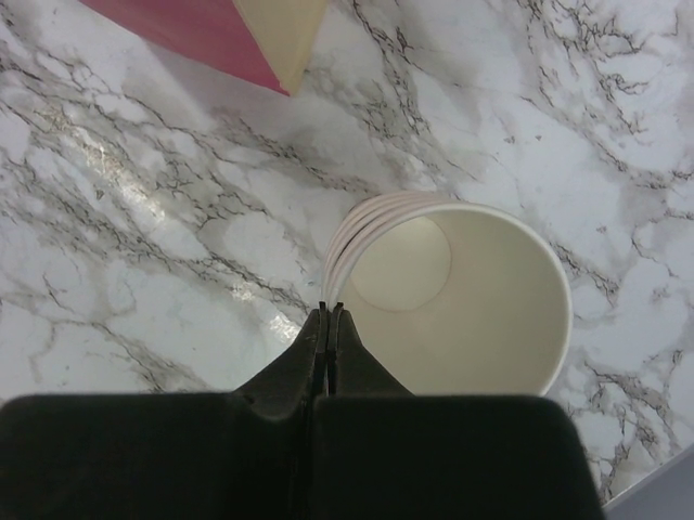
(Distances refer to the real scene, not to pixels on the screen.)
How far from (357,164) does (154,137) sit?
14.4cm

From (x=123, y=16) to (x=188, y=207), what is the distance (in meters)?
0.13

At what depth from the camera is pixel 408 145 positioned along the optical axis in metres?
0.31

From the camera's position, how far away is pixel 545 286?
157mm

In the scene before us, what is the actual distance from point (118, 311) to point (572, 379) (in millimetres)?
374

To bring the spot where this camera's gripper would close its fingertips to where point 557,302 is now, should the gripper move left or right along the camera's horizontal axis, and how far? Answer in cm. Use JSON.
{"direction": "right", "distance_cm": 8.2}

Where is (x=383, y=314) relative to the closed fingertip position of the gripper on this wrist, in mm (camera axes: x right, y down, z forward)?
(25, 10, 92)

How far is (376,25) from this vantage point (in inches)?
11.25

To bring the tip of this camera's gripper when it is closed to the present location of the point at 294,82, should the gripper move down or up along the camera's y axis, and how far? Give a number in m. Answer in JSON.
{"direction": "up", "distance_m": 0.133}

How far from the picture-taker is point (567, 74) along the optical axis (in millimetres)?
299

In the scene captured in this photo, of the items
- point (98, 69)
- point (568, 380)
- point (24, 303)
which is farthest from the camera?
point (568, 380)

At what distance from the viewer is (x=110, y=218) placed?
308 mm

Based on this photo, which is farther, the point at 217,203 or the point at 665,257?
the point at 665,257

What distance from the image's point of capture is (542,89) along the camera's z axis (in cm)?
30.1

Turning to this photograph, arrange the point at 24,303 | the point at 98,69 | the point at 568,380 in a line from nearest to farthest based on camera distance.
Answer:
the point at 98,69 < the point at 24,303 < the point at 568,380

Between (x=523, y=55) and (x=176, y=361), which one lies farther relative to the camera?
(x=176, y=361)

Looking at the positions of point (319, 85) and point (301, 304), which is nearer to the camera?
point (319, 85)

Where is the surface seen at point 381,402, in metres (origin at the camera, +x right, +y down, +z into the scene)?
(0.002, 0.011, 0.034)

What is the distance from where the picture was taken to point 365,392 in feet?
0.26

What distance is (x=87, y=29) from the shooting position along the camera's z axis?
0.28m

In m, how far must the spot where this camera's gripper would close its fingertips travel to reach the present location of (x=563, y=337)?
0.08

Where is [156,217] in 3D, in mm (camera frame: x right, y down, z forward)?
(-141, -33, 310)

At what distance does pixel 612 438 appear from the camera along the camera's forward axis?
0.38 m

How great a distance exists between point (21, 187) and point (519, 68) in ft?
1.19

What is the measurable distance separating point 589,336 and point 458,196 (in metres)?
0.17

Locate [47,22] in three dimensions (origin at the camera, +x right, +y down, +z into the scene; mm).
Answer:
(-198, -157, 275)

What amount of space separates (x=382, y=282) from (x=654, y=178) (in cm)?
23.9
